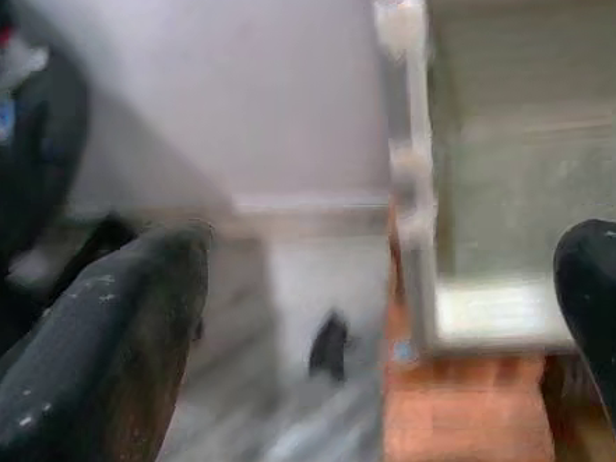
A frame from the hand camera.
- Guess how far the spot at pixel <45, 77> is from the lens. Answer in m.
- about 0.812 meters
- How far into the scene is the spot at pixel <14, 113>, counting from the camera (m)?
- about 0.701 meters
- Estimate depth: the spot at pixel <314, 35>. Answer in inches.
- about 34.0 inches
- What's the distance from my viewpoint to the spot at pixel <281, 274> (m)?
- about 1.090 meters
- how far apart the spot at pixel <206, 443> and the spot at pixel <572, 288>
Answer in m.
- about 0.885 meters
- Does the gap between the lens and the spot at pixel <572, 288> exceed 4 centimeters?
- yes
